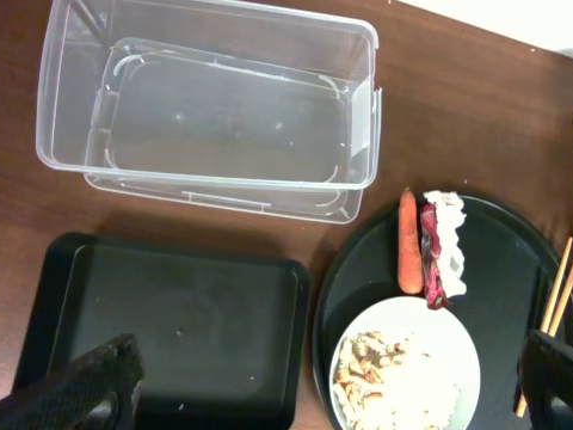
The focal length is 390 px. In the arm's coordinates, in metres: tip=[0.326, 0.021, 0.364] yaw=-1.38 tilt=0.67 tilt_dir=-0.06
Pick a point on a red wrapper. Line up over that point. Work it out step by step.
Red wrapper: pixel (430, 238)
Spot straight below the gripper: (270, 303)
Gap right in the picture ≈ 0.193 m
Gap up in the picture ≈ 0.081 m
Picture right, in the arm's axes = (cos(yaw), sin(yaw)) = (cos(-1.38), sin(-1.38)) = (0.190, -0.982)
Picture up, in the arm's axes = (-sin(yaw), cos(yaw)) = (0.982, 0.190)
Move = gap right × picture right + gap up × picture up = 0.193 × (0.190, -0.982) + 0.081 × (0.982, 0.190) = (0.116, -0.174) m
New position = tip + move = (0.326, 0.021) + (0.116, -0.174) = (0.442, -0.153) m
Distance to move = √(0.116² + (-0.174)²) = 0.209 m
Lined up already (within 0.02 m)? 0.209 ≥ 0.02, so no
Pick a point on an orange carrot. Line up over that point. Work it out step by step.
Orange carrot: pixel (411, 266)
Spot straight below the gripper: (270, 303)
Gap right in the picture ≈ 0.164 m
Gap up in the picture ≈ 0.045 m
Picture right, in the arm's axes = (cos(yaw), sin(yaw)) = (cos(-1.38), sin(-1.38)) = (0.190, -0.982)
Picture up, in the arm's axes = (-sin(yaw), cos(yaw)) = (0.982, 0.190)
Move = gap right × picture right + gap up × picture up = 0.164 × (0.190, -0.982) + 0.045 × (0.982, 0.190) = (0.075, -0.152) m
New position = tip + move = (0.326, 0.021) + (0.075, -0.152) = (0.401, -0.131) m
Distance to move = √(0.075² + (-0.152)²) = 0.169 m
Lined up already (within 0.02 m)? 0.169 ≥ 0.02, so no
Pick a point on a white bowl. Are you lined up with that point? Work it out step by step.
White bowl: pixel (400, 314)
Spot straight below the gripper: (270, 303)
Gap right in the picture ≈ 0.154 m
Gap up in the picture ≈ -0.013 m
Picture right, in the arm's axes = (cos(yaw), sin(yaw)) = (cos(-1.38), sin(-1.38)) = (0.190, -0.982)
Picture up, in the arm's axes = (-sin(yaw), cos(yaw)) = (0.982, 0.190)
Move = gap right × picture right + gap up × picture up = 0.154 × (0.190, -0.982) + (-0.013) × (0.982, 0.190) = (0.016, -0.154) m
New position = tip + move = (0.326, 0.021) + (0.016, -0.154) = (0.342, -0.133) m
Distance to move = √(0.016² + (-0.154)²) = 0.155 m
Lined up (within 0.02 m)? 0.155 ≥ 0.02, so no
